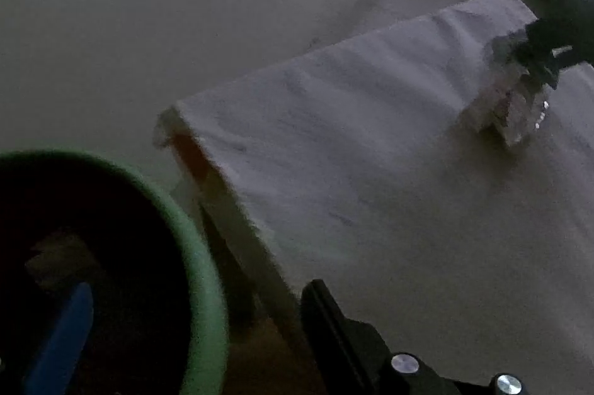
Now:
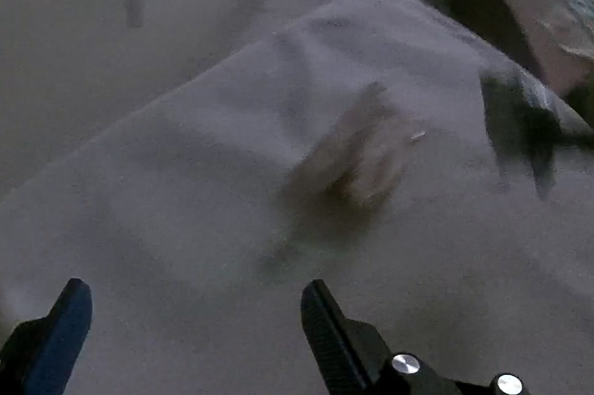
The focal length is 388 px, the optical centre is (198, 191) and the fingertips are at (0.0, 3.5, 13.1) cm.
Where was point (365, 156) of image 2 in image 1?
[509, 115]
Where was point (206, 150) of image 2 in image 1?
[391, 85]
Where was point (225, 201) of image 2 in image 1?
[410, 124]
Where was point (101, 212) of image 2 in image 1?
[304, 112]
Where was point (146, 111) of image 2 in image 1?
[333, 48]
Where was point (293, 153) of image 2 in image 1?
[458, 101]
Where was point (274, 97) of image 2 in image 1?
[438, 60]
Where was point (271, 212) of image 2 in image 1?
[443, 140]
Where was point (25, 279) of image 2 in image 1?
[236, 152]
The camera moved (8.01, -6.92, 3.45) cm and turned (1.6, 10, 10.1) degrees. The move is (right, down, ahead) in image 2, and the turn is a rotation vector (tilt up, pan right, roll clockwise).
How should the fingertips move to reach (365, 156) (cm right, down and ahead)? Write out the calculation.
In image 1: (509, 115)
Lens distortion: too large to triangulate
Depth ~ 24.0 cm
Right of the camera ~ 11.1 cm
Down from the camera ~ -2.3 cm
From the fingertips = (right, down, depth) - fingertips = (11.1, -2.3, 24.0) - (0.0, 3.5, 13.1) = (11.1, -5.8, 10.9) cm
Between the fingers? no
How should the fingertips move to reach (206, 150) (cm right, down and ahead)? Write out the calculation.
In image 1: (391, 85)
Lens distortion: too large to triangulate
Depth ~ 25.9 cm
Right of the camera = (x - centre x) * depth / focal length = (206 - 198) * 25.9 / 388 = 0.5 cm
Down from the camera = (y - centre y) * depth / focal length = (150 - 191) * 25.9 / 388 = -2.7 cm
From the fingertips = (right, down, depth) - fingertips = (0.5, -2.7, 25.9) - (0.0, 3.5, 13.1) = (0.5, -6.2, 12.8) cm
Between the fingers? no
